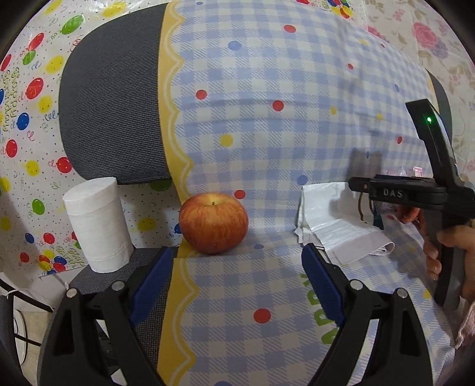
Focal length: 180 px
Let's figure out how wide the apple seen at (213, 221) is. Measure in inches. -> That'd be about 3.1 inches.
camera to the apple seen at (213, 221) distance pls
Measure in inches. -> 7.4 inches.
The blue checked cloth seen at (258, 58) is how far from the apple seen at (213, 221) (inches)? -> Somewhere around 7.4 inches.
